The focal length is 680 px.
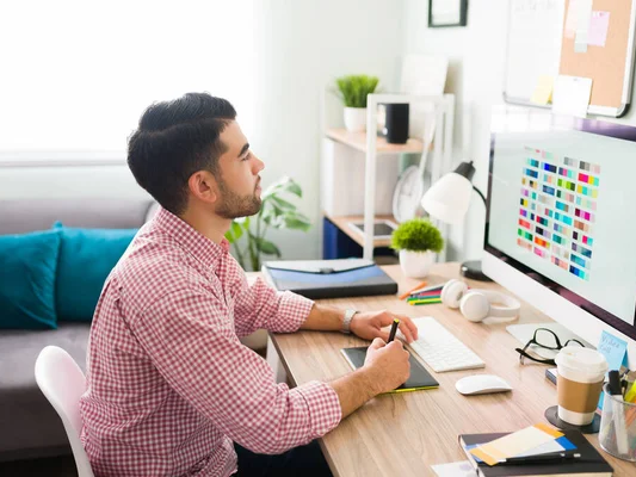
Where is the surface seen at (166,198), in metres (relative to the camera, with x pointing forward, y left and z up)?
(1.31, 0.29, 0.08)

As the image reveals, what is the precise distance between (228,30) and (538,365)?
217 centimetres

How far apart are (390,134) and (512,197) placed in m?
0.95

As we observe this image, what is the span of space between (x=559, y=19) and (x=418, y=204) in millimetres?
884

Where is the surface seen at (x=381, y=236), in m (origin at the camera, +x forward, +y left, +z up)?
(2.59, -0.24, 0.01)

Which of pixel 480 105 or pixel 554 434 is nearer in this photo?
pixel 554 434

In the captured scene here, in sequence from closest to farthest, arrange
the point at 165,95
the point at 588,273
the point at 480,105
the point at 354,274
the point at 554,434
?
the point at 554,434
the point at 588,273
the point at 354,274
the point at 480,105
the point at 165,95

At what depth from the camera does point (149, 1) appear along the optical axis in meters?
2.95

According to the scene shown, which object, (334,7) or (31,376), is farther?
(334,7)

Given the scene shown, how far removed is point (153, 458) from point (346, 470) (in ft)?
1.35

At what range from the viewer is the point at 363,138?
2.68 metres

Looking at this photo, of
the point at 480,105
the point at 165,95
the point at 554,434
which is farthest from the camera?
the point at 165,95

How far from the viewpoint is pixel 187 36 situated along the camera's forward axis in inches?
119

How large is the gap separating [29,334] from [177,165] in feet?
4.60

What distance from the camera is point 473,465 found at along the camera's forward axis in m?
1.06

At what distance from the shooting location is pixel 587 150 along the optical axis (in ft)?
4.28

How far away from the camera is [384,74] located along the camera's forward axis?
323 cm

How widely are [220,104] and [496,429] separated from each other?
2.56ft

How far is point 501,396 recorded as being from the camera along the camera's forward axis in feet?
4.30

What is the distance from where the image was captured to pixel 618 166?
1216mm

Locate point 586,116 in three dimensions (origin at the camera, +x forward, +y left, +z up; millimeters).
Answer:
(1721, -674, 307)

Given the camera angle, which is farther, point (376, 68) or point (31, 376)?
point (376, 68)

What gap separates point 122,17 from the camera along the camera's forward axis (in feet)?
9.63
